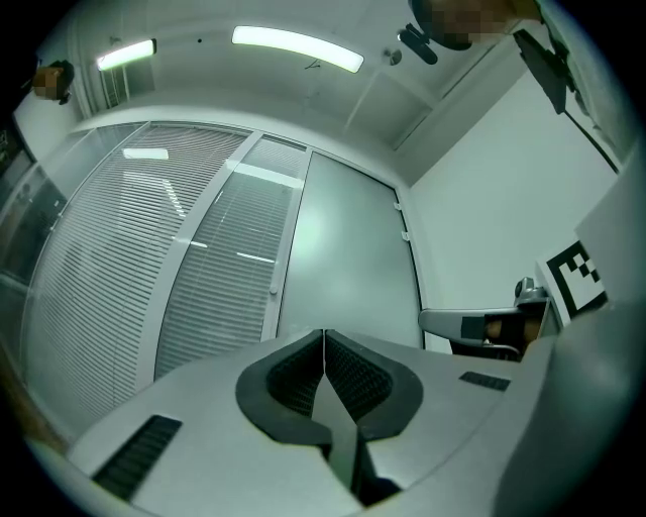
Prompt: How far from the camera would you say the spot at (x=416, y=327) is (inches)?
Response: About 30.9 in from the camera.

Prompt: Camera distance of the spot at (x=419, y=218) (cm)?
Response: About 128.5 cm from the camera.

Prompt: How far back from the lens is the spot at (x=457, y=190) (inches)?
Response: Its depth is about 39.4 in.

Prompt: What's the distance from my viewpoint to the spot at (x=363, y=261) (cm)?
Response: 83.5 cm.

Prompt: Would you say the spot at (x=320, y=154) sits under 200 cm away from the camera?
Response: Yes

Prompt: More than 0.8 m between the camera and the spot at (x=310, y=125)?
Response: Yes

